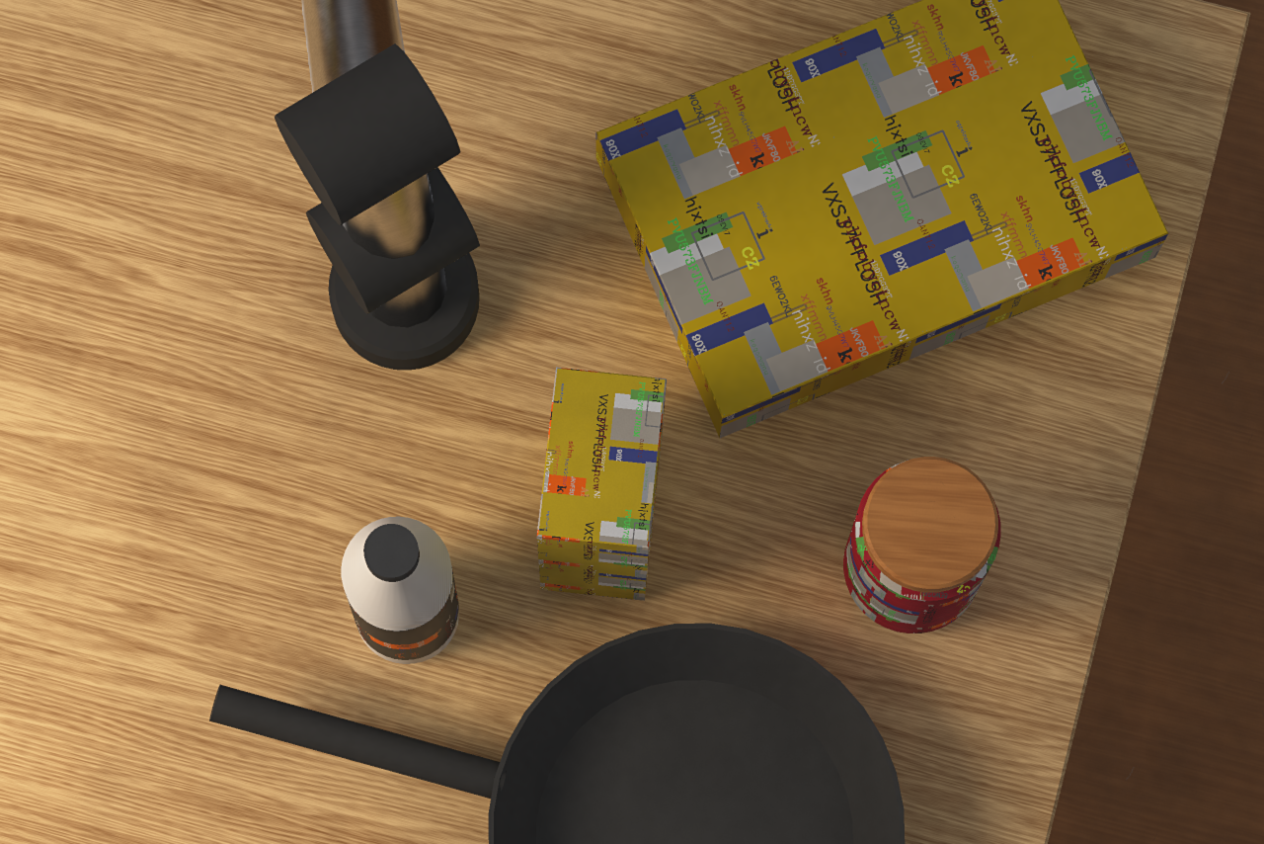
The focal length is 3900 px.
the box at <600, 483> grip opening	0.06 m
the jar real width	0.08 m
